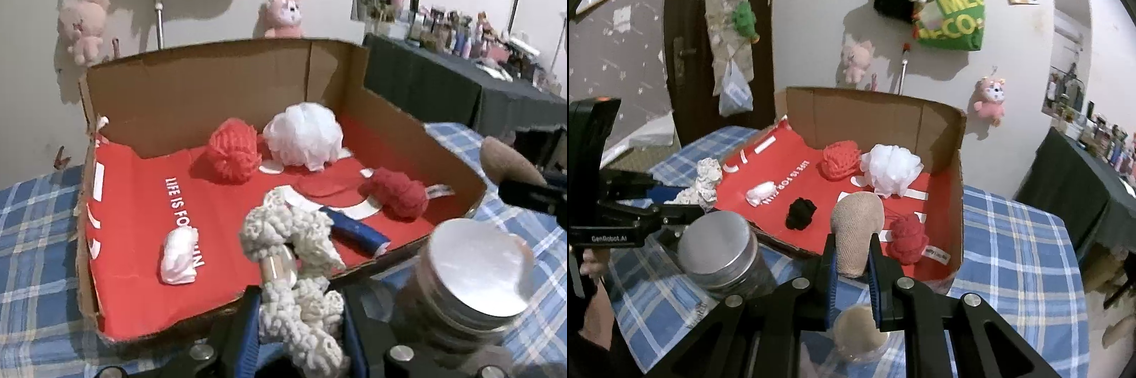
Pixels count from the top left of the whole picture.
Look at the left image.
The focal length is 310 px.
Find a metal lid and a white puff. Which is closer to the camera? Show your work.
Metal lid: at (476, 266), depth ≈ 11.5 cm
White puff: at (303, 136), depth ≈ 33.6 cm
Comparison: 11.5 < 33.6
Answer: metal lid
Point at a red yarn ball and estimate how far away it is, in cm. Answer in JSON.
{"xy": [232, 150], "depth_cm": 31.4}
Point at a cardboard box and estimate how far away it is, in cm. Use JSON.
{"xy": [219, 79], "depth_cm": 33.9}
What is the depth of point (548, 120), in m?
1.131
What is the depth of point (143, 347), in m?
0.175
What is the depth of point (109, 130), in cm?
30.7
